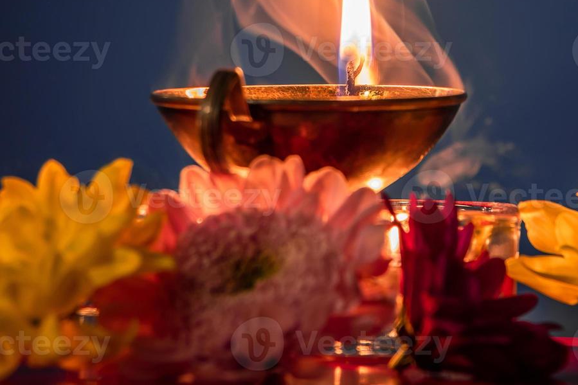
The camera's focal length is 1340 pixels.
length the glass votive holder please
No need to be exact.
55 mm
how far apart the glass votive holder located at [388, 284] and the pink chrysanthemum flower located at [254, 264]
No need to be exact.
32 mm
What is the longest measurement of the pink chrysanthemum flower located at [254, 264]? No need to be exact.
64 mm
